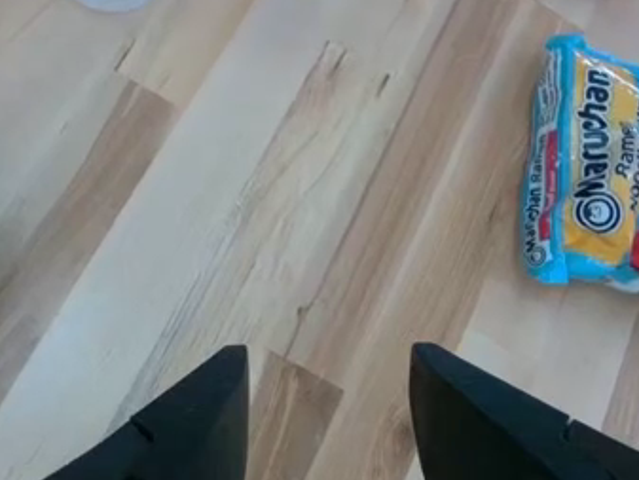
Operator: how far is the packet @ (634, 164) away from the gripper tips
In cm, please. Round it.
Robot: 27 centimeters
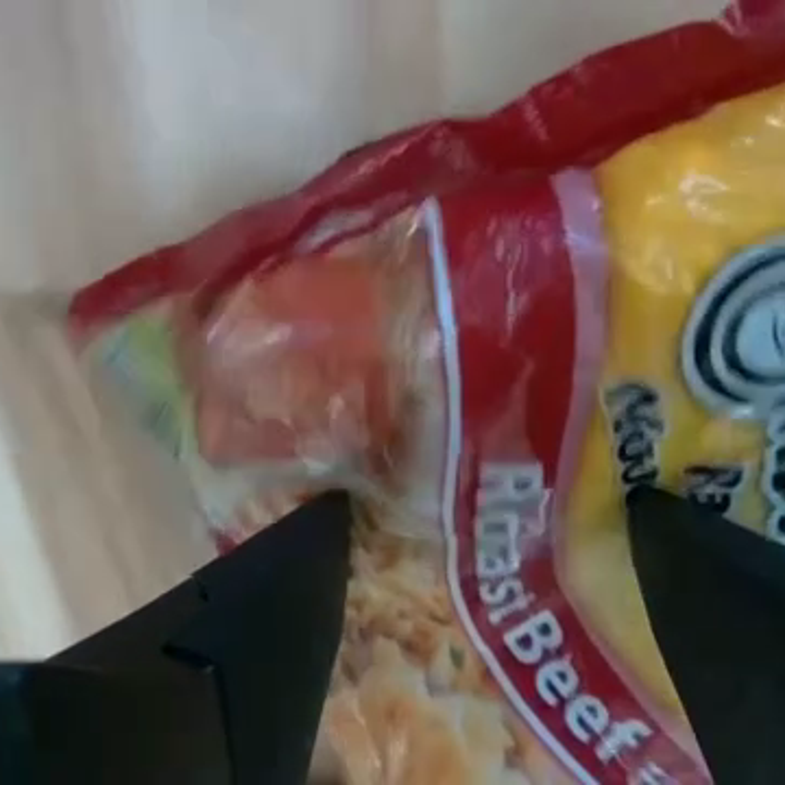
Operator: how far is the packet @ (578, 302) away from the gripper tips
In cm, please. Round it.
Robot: 4 centimeters
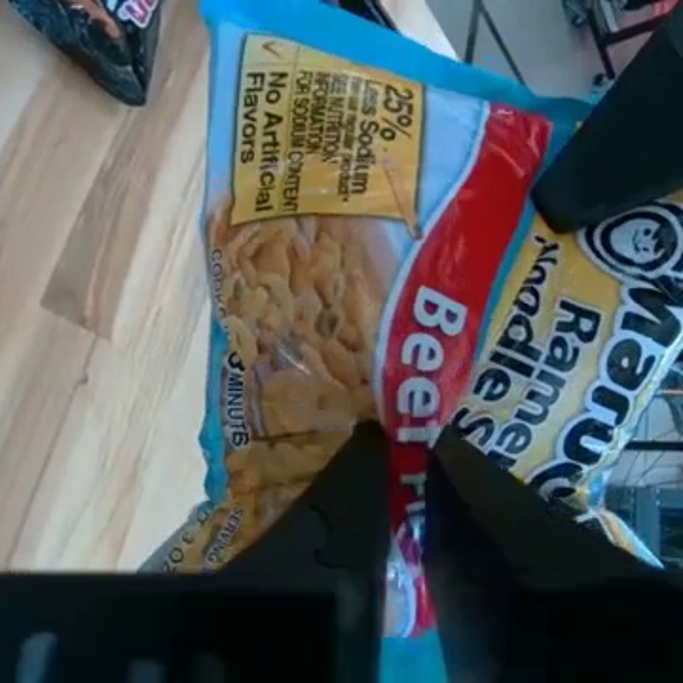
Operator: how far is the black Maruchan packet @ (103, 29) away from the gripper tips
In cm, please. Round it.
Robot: 28 centimeters
